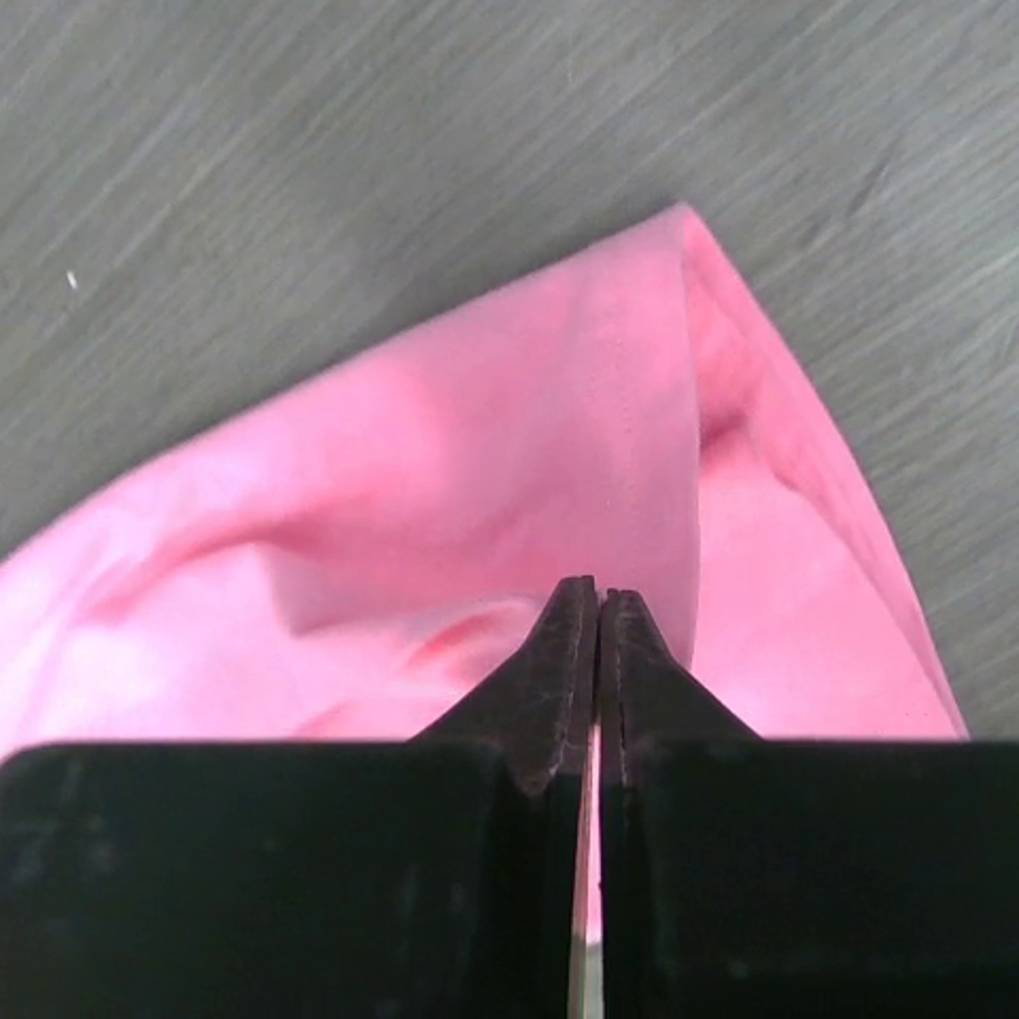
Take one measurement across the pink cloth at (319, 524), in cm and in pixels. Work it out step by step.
True size ≈ 24.4 cm
Edge pixels: (8, 558), (857, 466)
Size in the image = √((857 - 8)² + (558 - 466)²) = 854 px
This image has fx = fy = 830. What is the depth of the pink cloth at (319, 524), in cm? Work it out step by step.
Distance from the camera = focal length × true size / size in the image = 830 × 24.4 / 854 = 23.7 cm
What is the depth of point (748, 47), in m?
0.187
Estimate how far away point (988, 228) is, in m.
0.193
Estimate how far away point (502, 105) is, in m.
0.197
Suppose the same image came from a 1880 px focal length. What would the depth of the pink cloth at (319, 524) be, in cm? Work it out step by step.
Distance from the camera = focal length × true size / size in the image = 1880 × 24.4 / 854 = 53.7 cm
